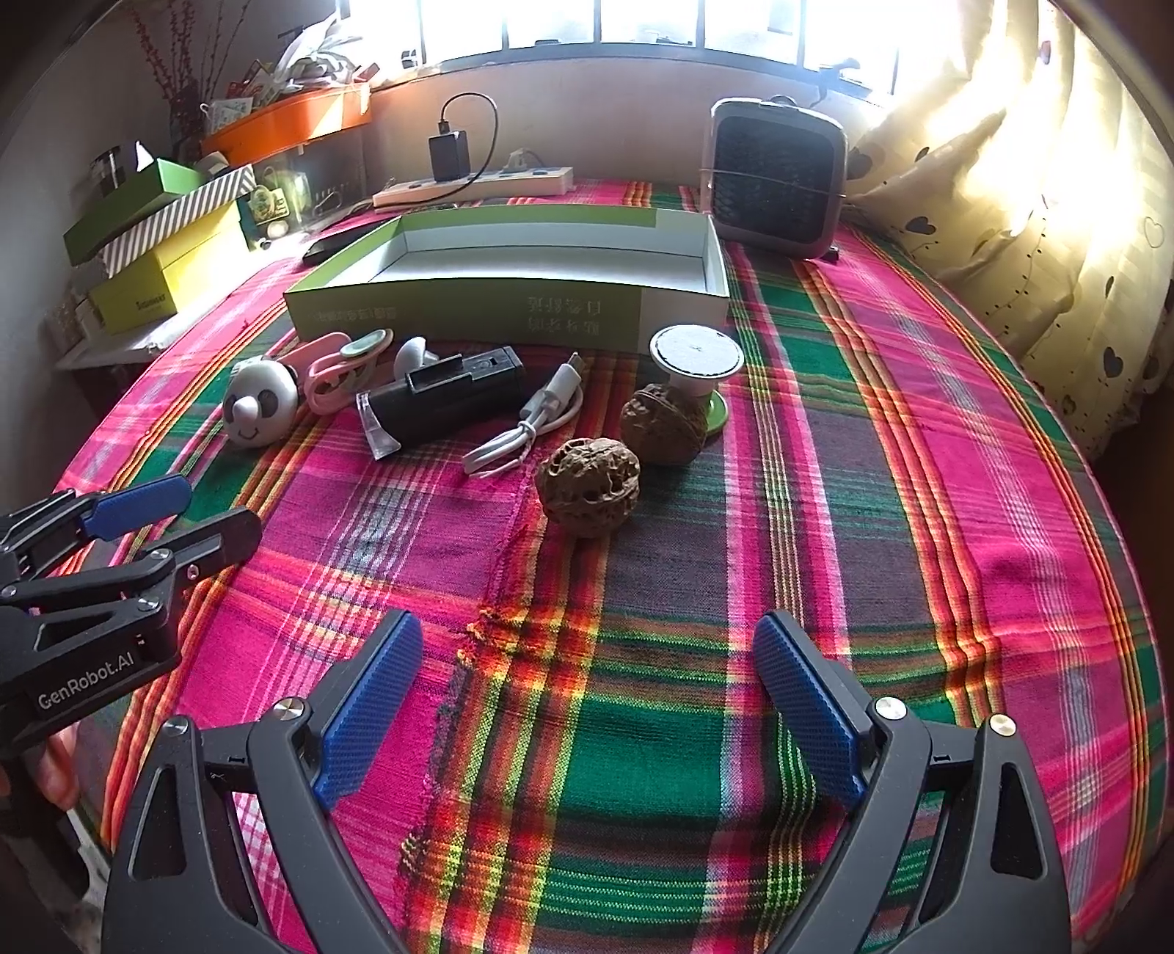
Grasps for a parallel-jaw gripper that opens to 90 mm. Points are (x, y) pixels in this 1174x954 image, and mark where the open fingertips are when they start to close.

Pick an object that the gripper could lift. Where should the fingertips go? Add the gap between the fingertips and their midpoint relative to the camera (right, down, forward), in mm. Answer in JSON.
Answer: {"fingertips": [[509, 504], [660, 531]], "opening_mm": 46, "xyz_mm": [0, 8, 134]}

